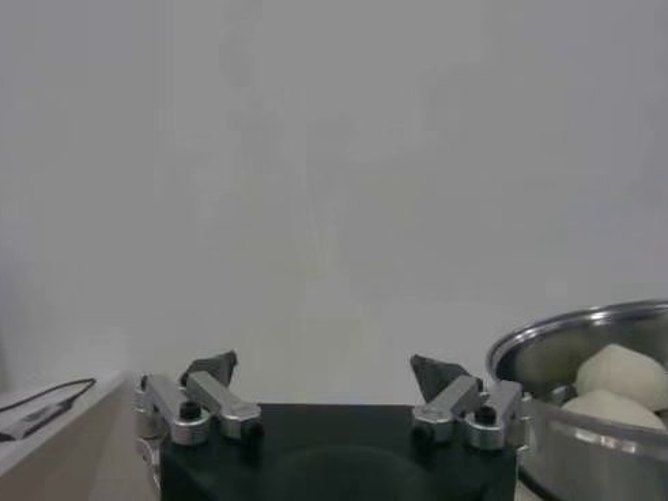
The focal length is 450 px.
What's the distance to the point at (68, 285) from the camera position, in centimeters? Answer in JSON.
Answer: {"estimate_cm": 67.8}
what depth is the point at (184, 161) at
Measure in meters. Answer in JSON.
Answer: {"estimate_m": 0.666}
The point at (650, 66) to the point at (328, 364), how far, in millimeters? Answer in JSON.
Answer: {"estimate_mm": 622}
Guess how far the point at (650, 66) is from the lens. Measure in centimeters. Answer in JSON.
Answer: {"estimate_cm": 64.4}
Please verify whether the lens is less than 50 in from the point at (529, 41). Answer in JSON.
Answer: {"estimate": true}
